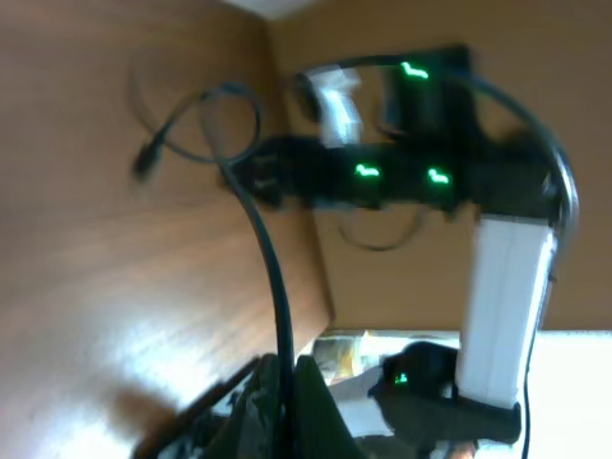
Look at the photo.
How much farther from the viewer is pixel [342, 273] than pixel [400, 137] (cm)? Just the number. 75.4
Checking: how far is pixel [342, 273] from pixel [453, 338] (cm)? Just the number. 31.1
Along the viewing direction, how far away is pixel [182, 222] (cm)? Just the number. 69.4
